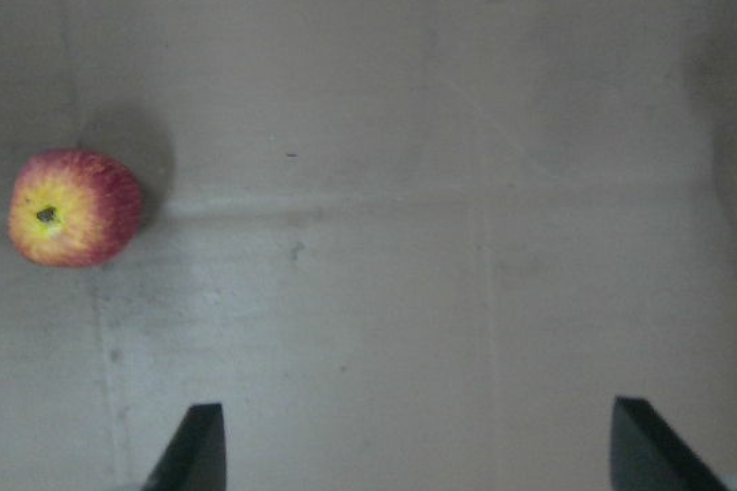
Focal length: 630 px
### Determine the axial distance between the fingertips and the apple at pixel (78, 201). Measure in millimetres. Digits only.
190

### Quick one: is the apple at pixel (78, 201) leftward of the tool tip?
yes

